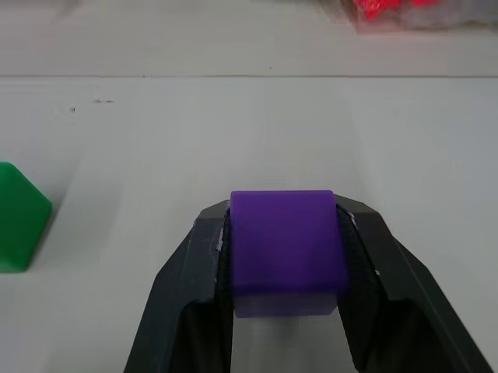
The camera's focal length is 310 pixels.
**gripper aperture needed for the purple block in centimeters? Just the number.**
2.7

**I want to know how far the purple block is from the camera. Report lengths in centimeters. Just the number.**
7.3

